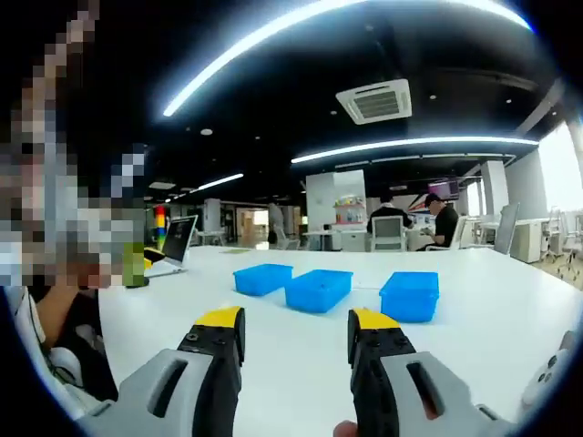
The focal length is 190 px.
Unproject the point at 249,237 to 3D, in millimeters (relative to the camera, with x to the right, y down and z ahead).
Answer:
(-1156, 433, 4678)

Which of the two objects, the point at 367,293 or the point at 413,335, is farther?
the point at 367,293

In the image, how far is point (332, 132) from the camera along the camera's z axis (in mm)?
3139

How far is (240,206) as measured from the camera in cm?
475.9

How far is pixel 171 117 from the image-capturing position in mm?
2268

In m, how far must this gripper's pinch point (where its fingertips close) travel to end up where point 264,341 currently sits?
0.226

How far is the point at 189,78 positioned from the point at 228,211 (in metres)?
3.547

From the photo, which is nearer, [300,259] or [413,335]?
[413,335]

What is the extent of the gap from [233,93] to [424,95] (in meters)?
2.579

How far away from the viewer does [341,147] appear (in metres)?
3.658

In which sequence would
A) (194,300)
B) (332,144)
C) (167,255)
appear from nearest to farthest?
1. (194,300)
2. (167,255)
3. (332,144)

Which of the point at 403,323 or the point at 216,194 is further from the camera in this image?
the point at 216,194

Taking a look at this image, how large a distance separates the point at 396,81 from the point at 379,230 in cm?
195.6

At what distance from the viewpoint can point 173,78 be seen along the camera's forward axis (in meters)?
1.494

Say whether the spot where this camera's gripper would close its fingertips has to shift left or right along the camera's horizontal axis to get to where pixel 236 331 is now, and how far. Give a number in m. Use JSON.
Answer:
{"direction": "left", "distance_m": 0.041}

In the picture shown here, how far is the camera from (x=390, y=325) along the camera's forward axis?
8.1 centimetres

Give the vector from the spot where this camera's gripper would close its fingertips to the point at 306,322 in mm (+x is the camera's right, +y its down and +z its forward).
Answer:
(10, 152, 220)

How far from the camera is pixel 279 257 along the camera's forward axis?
113.8 centimetres

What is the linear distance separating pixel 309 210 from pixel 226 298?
13.967 ft

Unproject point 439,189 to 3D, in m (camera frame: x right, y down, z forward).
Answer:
(2.271, -0.473, 2.406)

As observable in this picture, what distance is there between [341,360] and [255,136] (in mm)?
3586

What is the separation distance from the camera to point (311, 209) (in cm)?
468.3

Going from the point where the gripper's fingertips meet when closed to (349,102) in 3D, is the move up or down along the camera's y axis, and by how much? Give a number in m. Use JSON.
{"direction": "up", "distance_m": 1.549}

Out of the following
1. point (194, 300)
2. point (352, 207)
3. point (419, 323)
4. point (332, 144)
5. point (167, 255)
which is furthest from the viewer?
point (352, 207)

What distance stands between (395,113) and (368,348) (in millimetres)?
2932

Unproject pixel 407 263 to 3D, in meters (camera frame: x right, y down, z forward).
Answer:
(0.482, 0.189, 0.717)

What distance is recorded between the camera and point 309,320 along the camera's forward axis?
0.358 m
